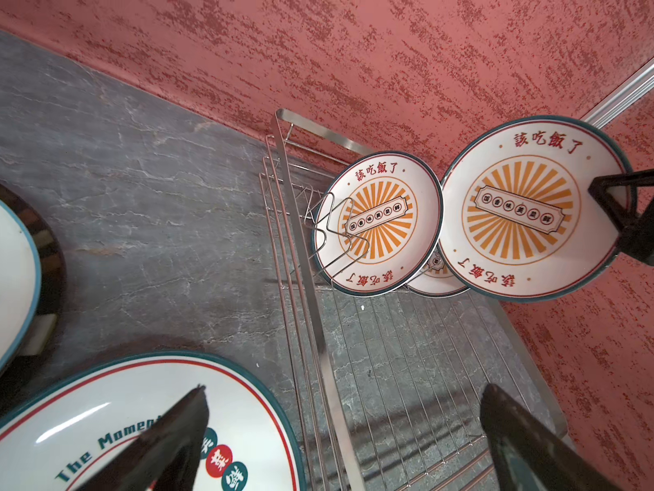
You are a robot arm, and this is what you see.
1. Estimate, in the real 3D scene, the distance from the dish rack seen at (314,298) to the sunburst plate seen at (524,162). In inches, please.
11.5 inches.
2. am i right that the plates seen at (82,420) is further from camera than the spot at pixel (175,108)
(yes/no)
No.
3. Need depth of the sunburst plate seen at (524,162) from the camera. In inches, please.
12.2 inches.
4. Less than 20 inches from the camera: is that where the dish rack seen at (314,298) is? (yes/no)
Yes.
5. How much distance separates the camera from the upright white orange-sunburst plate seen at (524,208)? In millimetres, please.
309 millimetres.
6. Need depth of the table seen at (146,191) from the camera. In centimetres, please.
31.5 centimetres.
